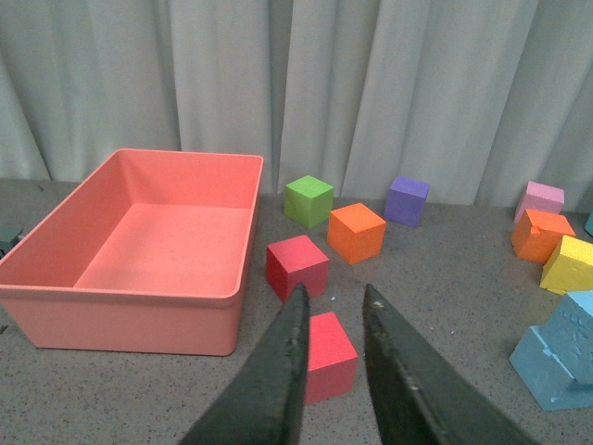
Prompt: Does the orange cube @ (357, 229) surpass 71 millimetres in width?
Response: Yes.

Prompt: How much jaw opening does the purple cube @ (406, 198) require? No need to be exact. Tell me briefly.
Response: The purple cube @ (406, 198) is approximately 61 millimetres in width.

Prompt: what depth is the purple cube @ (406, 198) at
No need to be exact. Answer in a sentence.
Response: From the look of it, the purple cube @ (406, 198) is 641 millimetres from the camera.

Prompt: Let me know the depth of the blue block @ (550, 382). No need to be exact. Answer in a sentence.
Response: The estimated depth of the blue block @ (550, 382) from the camera is 371 millimetres.

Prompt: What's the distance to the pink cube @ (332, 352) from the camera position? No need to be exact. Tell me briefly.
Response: The depth of the pink cube @ (332, 352) is 356 millimetres.

